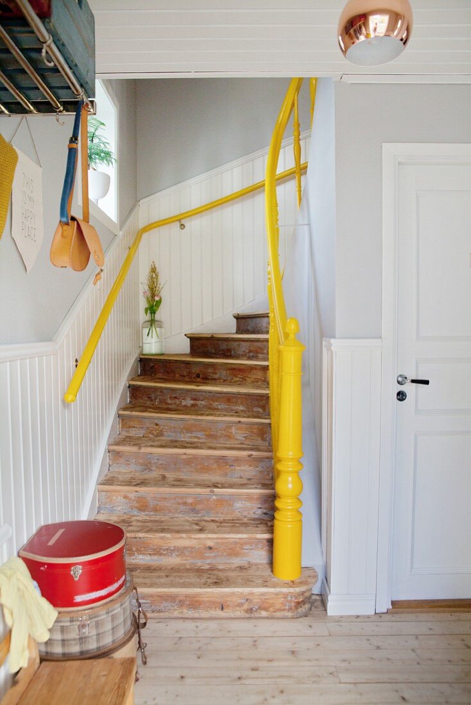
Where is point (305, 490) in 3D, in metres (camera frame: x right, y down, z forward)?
(0.37, 0.72, 2.58)

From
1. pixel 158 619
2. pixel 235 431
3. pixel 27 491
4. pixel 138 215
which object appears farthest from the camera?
pixel 138 215

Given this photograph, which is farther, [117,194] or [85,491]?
[117,194]

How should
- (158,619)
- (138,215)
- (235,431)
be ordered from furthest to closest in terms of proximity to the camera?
(138,215) > (235,431) > (158,619)

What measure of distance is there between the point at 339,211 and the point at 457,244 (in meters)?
0.58

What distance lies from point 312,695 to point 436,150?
2.19 metres

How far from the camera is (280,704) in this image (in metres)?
1.64

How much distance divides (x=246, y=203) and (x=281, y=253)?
0.48 metres

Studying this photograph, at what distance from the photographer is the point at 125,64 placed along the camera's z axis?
6.57 ft

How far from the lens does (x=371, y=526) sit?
2.18m

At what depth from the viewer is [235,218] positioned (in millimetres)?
3877

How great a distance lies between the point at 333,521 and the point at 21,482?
1.29m

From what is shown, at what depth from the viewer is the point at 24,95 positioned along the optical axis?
121cm

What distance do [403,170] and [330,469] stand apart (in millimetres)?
1368

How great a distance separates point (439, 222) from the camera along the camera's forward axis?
2232 mm

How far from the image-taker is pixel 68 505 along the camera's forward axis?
7.09 ft

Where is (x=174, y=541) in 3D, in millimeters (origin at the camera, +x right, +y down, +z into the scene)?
(-282, 873, 2279)

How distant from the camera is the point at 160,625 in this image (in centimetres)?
207

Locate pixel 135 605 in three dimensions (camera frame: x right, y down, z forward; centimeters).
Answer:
(-42, 107, 209)

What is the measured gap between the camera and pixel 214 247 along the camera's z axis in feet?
12.7

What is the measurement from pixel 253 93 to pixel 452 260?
245 cm

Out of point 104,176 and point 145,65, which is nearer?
point 145,65

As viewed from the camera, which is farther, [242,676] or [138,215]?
[138,215]
